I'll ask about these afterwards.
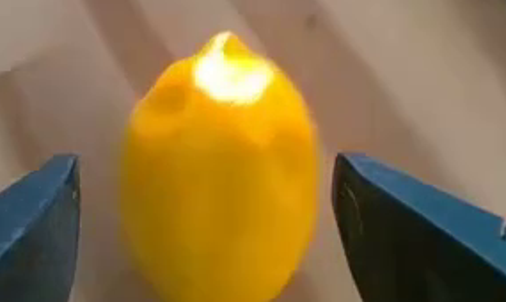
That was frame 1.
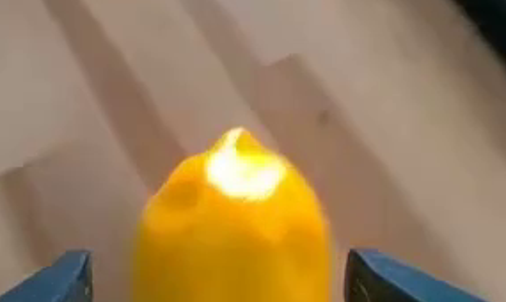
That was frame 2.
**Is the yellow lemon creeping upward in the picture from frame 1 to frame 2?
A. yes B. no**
B

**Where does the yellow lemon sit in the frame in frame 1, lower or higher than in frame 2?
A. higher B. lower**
A

